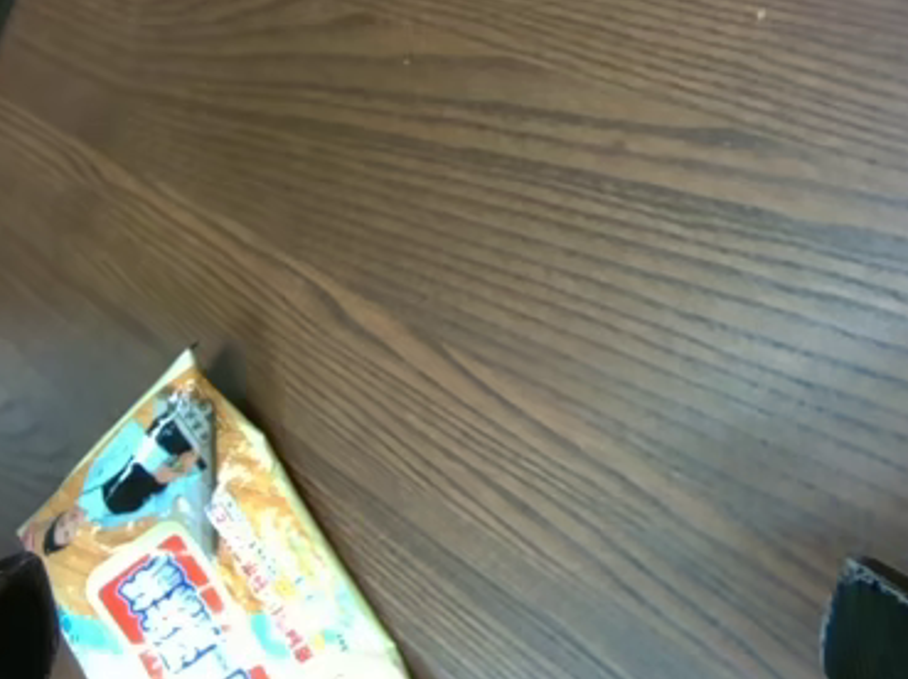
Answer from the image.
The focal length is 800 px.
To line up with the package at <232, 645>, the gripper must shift left.
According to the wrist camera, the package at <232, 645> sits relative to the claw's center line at 7.8 inches down.
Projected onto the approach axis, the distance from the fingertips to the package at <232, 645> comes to 6.8 inches.
